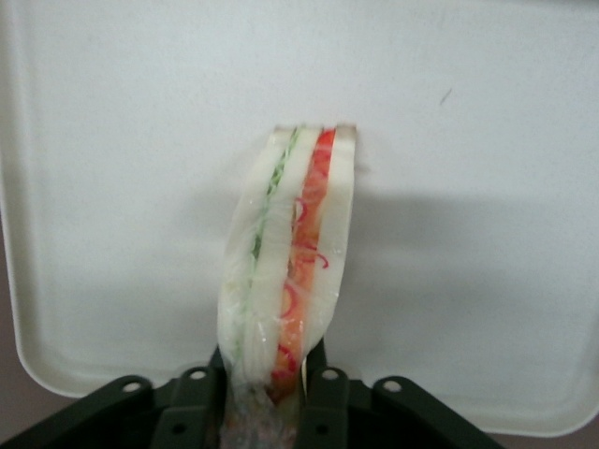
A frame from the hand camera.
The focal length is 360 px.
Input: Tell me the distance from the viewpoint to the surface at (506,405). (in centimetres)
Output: 25.0
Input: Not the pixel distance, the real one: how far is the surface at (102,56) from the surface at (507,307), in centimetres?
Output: 28.1
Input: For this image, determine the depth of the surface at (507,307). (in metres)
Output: 0.231
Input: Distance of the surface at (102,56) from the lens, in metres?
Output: 0.194
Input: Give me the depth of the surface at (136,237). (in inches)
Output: 8.7
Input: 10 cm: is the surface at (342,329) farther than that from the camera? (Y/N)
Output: Y
